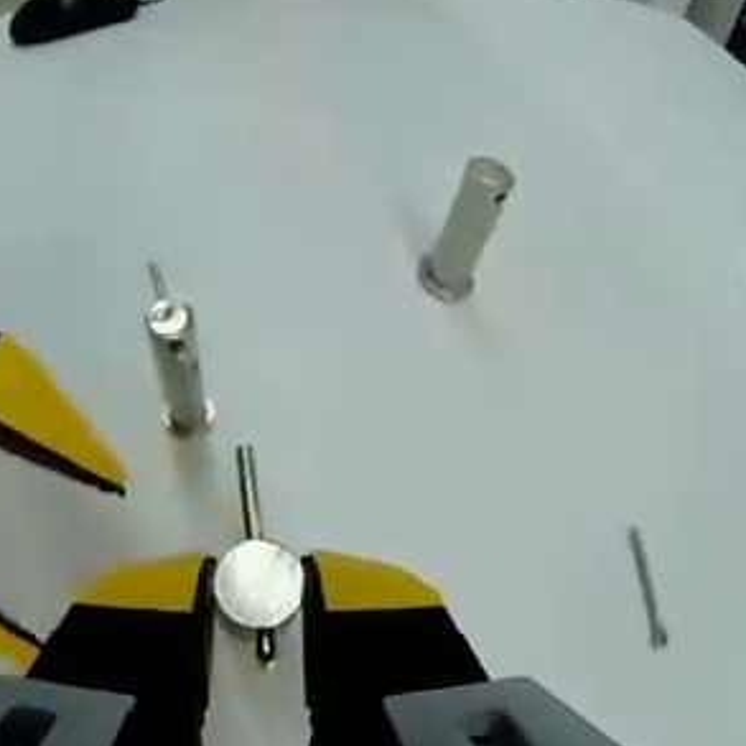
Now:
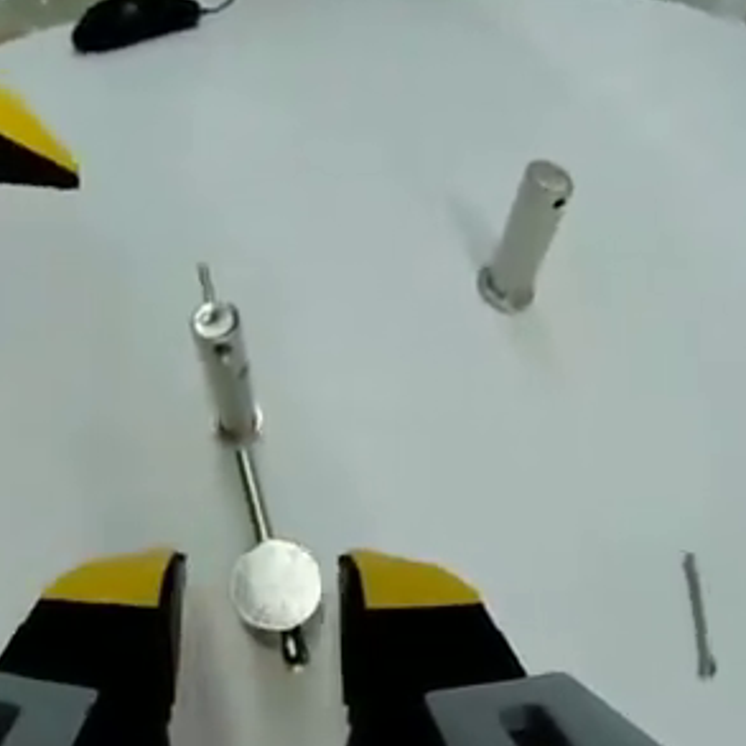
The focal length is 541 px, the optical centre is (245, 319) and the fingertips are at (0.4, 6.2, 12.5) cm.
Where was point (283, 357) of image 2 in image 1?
[232, 350]
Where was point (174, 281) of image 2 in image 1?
[122, 275]
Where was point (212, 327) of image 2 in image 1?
[167, 324]
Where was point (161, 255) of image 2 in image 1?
[107, 246]
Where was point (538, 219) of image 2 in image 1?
[478, 213]
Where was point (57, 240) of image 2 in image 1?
[7, 231]
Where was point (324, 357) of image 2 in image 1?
[271, 350]
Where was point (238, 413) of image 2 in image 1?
[190, 408]
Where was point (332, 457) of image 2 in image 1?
[283, 448]
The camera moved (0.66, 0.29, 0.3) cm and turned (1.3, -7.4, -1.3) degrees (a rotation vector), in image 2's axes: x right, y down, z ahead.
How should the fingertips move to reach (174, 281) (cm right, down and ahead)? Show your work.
Same point in image 1: (122, 275)
Lens distortion: too large to triangulate
Depth by eye ≈ 23.6 cm
Right of the camera = (x − centre x) × depth ÷ focal length = (174 − 245) × 23.6 ÷ 541 = -3.1 cm
Down from the camera = (y − centre y) × depth ÷ focal length = (281 − 319) × 23.6 ÷ 541 = -1.7 cm
From the fingertips = (right, down, depth) − fingertips = (-3.1, -1.7, 23.6) − (0.4, 6.2, 12.5) = (-3.5, -7.9, 11.1) cm
Between the fingers? no
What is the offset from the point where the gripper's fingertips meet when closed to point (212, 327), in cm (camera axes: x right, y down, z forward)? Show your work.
Same point in image 1: (167, 324)
Lens distortion: small
Without the rotation = (167, 324) rotated by (-1.3, 7.4, 1.3) degrees = (237, 335)
Shift in x = 237 − 212 = 25 px
Pixels from centre = 237 − 245 = -8 px
Depth = (focal length × move right − pixels from centre × move ahead) ÷ shift = (541 × 0.66 − (-8) × 0.3) ÷ 25 = (357.06 − (-2.4)) ÷ 25 = 359.46 ÷ 25 = 14.4 cm
Right of the camera = (x − centre x) × depth ÷ focal length = (212 − 245) × 14.4 ÷ 541 = -0.9 cm
Down from the camera = (y − centre y) × depth ÷ focal length = (327 − 319) × 14.4 ÷ 541 = 0.2 cm
From the fingertips = (right, down, depth) − fingertips = (-0.9, 0.2, 14.4) − (0.4, 6.2, 12.5) = (-1.3, -6.0, 1.9) cm
Between the fingers? no
